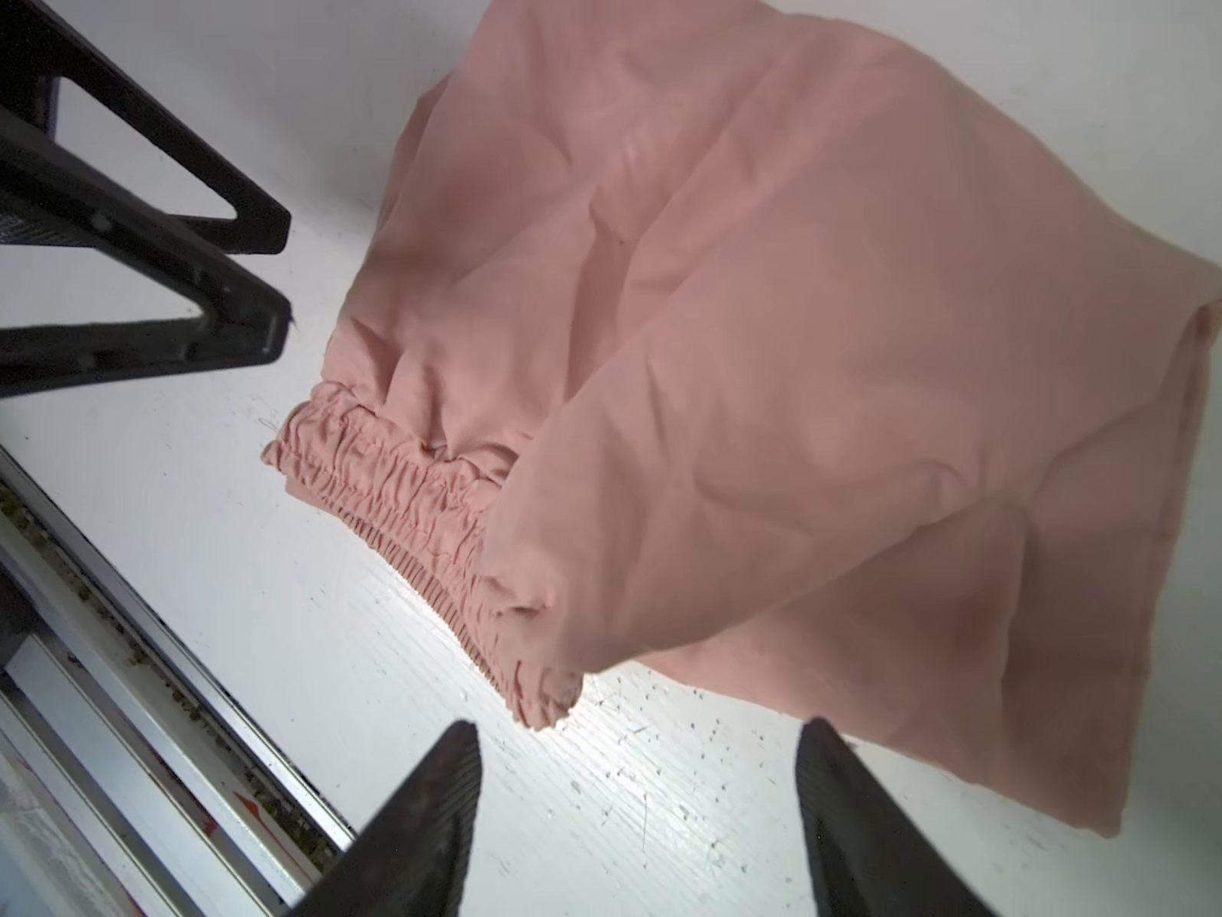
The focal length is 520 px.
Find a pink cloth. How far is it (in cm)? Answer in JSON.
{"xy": [757, 403], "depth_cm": 14.9}
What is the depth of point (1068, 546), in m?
0.19
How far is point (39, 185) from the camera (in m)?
0.09
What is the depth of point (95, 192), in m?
0.09
